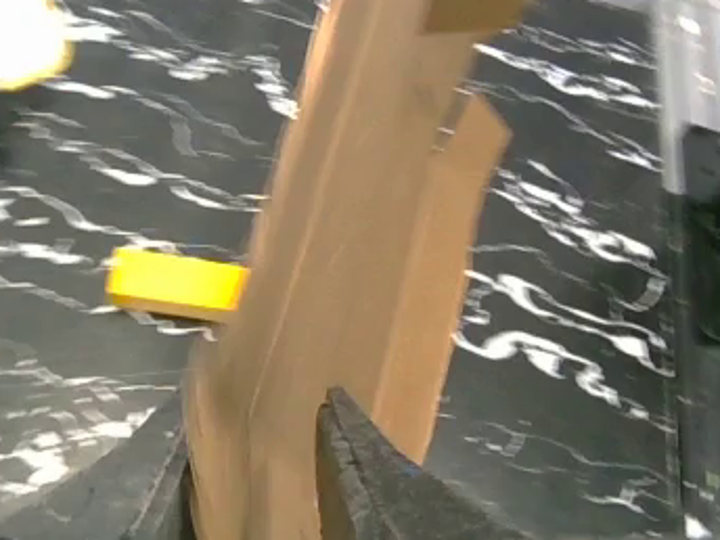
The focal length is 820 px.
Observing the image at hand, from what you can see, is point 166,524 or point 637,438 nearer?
point 166,524

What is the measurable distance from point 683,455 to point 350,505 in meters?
0.427

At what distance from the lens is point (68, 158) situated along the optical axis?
0.466 m

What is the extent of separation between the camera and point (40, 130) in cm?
47.1

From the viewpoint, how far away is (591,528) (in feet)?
1.397

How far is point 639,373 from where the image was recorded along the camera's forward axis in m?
0.497

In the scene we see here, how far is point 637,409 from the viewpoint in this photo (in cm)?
48.1

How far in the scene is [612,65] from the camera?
0.677 meters

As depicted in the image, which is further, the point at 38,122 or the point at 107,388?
the point at 38,122

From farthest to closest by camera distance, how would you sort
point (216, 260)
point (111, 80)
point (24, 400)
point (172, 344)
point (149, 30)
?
point (149, 30), point (111, 80), point (216, 260), point (172, 344), point (24, 400)

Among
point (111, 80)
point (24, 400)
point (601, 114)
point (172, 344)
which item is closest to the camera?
point (24, 400)

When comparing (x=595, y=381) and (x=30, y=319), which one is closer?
(x=30, y=319)

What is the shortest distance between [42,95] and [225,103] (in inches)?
4.47

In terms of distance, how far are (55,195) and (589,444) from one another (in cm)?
32.5

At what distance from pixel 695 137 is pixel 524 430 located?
309mm

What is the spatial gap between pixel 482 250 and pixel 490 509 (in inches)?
6.60

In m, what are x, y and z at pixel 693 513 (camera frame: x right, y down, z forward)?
(0.177, 0.131, 0.452)

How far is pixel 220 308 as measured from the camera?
0.421 metres

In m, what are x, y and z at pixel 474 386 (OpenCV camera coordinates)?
(0.061, 0.064, 0.456)

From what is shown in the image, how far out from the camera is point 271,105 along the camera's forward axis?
1.768ft

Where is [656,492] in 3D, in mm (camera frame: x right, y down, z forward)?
(157, 119, 451)

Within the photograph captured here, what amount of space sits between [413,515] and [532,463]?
37.0 centimetres

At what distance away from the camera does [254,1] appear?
0.599 m
